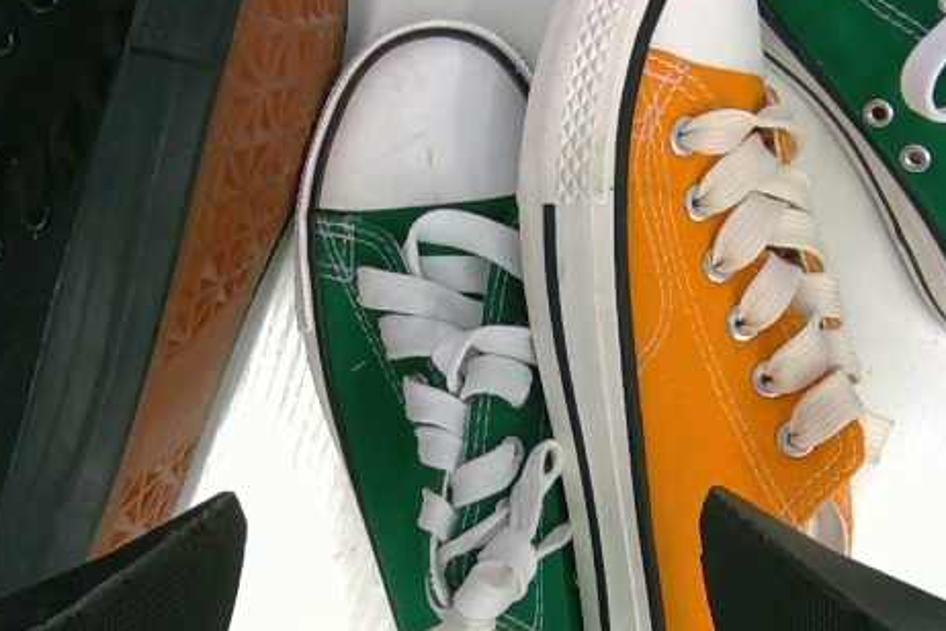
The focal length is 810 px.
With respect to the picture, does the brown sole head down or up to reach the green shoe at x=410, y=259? Down.
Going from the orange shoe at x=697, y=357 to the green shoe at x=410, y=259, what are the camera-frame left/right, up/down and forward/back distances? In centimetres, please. Left by 7.6 cm, up by 2.8 cm, forward by 1.3 cm.
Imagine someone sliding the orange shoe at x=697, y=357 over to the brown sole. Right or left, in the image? Left.
